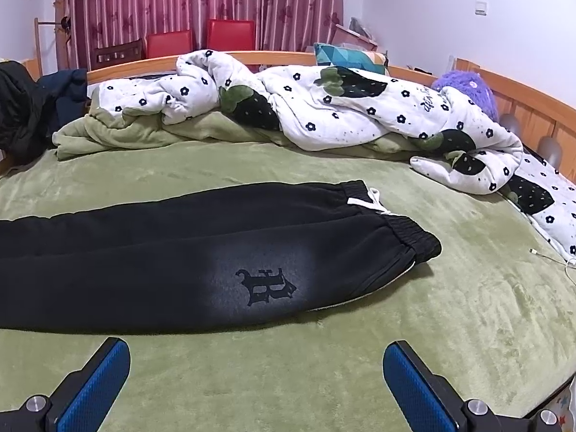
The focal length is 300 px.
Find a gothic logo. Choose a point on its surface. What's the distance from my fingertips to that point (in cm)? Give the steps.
Where the fingertips would meet: at (259, 338), depth ~ 12.9 cm
Gothic logo: at (265, 288), depth ~ 36.9 cm
Forward = object depth - fingertip depth = 36.9 - 12.9 = 24.0 cm
Right of the fingertips ~ 0.9 cm
Down from the fingertips ~ 0.3 cm
Distance = sqrt(forward**2 + right**2 + down**2) = sqrt(24.0**2 + 0.9**2 + 0.3**2) = 24.0 cm
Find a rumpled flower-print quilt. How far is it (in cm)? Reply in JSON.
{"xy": [348, 105], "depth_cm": 72.9}
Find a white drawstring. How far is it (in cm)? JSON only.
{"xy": [373, 205], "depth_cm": 49.5}
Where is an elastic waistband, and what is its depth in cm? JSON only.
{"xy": [416, 242], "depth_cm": 38.8}
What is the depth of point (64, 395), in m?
0.069
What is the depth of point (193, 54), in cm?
73.4
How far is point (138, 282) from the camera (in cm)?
36.6
